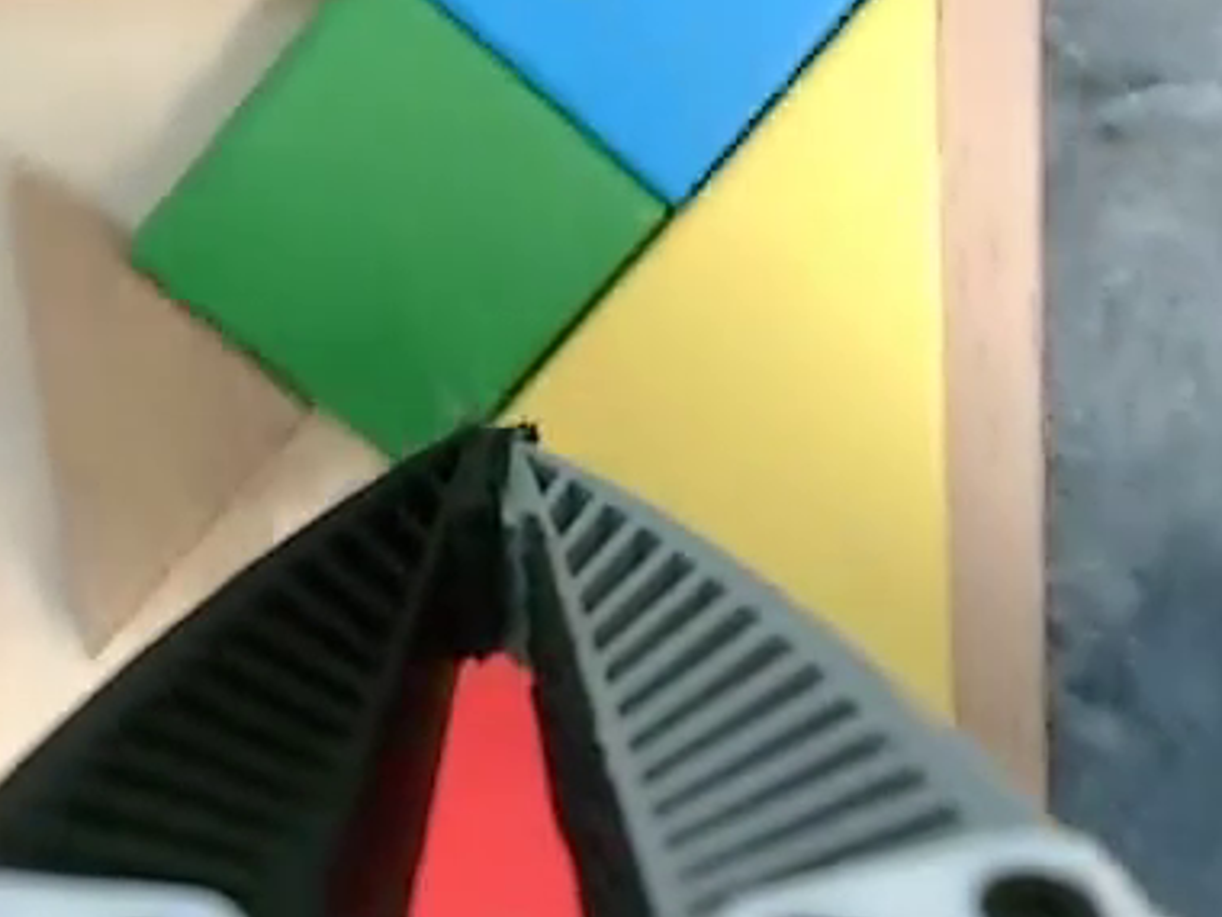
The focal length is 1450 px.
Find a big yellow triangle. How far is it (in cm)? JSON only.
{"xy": [757, 378], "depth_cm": 13.5}
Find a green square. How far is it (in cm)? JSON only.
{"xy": [393, 230], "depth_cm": 13.1}
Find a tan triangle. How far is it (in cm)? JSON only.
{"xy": [155, 416], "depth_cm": 13.9}
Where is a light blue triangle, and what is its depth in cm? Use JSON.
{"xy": [657, 37], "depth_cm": 12.8}
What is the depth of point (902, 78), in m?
0.130
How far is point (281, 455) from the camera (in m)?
0.142
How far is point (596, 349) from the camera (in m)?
0.134
